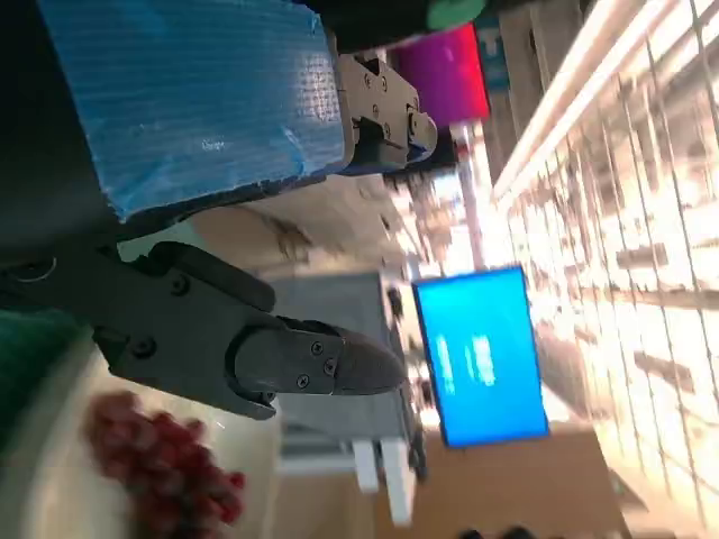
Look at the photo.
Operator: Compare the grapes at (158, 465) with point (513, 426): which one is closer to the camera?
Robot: The grapes at (158, 465)
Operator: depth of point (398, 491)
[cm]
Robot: Approximately 128.0 cm
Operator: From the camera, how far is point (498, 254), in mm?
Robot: Approximately 5265 mm
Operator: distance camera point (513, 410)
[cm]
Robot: Approximately 139.2 cm
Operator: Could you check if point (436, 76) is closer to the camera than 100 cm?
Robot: No
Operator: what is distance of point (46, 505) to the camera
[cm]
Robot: Approximately 19.0 cm
